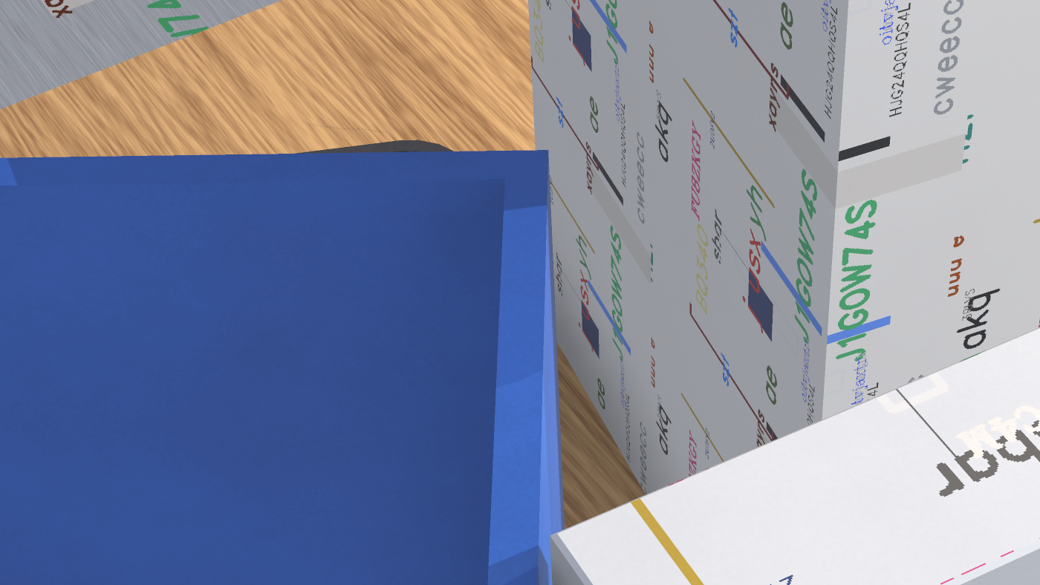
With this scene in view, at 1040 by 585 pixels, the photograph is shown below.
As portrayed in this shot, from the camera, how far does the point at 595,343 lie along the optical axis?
0.599m

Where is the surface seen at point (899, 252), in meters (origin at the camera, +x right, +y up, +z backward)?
(0.066, 0.007, -0.443)

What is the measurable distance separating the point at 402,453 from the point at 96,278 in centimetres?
6.8

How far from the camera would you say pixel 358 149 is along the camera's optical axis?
25.81 inches

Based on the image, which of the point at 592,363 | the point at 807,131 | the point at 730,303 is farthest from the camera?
the point at 592,363

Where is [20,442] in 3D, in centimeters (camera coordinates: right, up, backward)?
(-9.3, -2.8, -47.3)

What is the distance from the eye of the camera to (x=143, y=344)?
454 millimetres

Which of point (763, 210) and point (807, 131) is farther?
point (763, 210)

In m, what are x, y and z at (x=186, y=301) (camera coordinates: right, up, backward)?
(-0.059, -0.002, -0.446)

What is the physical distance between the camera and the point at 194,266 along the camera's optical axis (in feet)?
1.443

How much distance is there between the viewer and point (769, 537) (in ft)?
1.177

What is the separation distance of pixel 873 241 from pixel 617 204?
11.8 centimetres

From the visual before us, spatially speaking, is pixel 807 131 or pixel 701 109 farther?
pixel 701 109

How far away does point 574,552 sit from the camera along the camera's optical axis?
0.358 metres

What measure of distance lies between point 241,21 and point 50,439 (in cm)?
28.0

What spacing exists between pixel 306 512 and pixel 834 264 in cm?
11.6

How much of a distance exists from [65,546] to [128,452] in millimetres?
32

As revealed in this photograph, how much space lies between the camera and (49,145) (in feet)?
2.283

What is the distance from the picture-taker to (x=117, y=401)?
1.524 feet

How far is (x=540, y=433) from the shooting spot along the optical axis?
383 millimetres

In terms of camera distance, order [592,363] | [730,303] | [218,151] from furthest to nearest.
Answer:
[218,151], [592,363], [730,303]

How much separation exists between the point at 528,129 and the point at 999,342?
0.244 m

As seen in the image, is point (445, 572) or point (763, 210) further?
point (445, 572)
